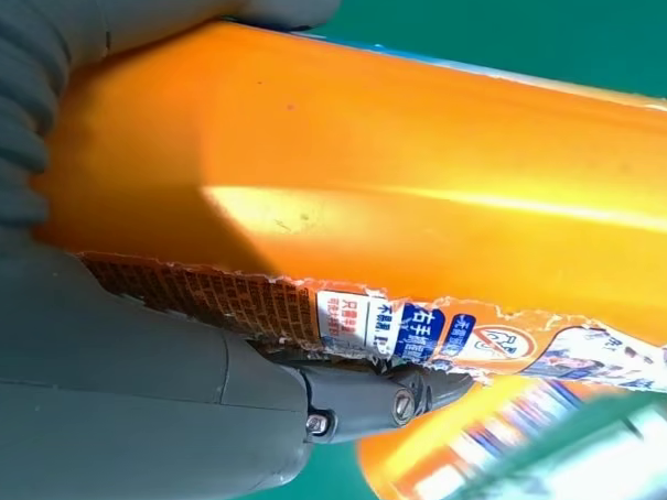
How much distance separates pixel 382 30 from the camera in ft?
0.637

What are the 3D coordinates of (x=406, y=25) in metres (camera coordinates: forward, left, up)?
(0.194, -0.030, 0.092)

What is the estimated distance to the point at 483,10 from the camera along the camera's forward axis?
0.641ft

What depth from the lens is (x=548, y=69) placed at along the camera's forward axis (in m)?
0.217

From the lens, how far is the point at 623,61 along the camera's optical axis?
22.1cm

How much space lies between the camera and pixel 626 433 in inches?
21.90

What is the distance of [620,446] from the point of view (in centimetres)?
56.5

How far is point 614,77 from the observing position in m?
0.226

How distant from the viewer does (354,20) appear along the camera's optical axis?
0.627 feet

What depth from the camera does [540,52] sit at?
21.1 cm
